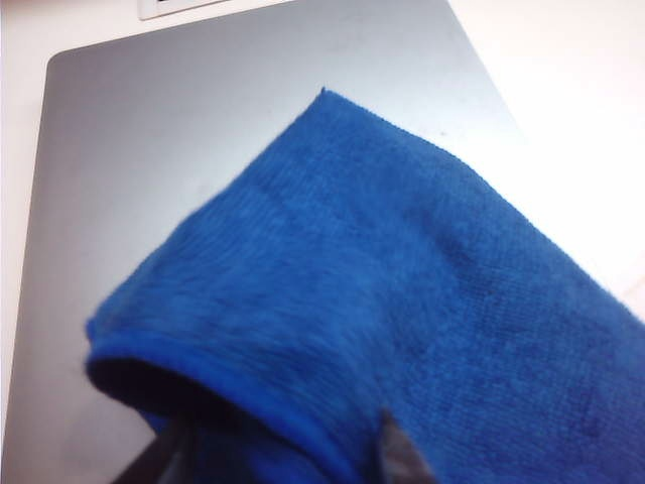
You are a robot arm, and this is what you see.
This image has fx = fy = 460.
Where does the rag seen at <403, 304> sit laterally compared with the fingertips? Use meters. 0.033 metres to the right
am i left of the lid seen at <152, 151>
(Y/N) N
Operator here: in the gripper camera, should I jog up or down to aim at the lid seen at <152, 151>? Up
The rag seen at <403, 304> — depth? Use meters. About 0.153 metres
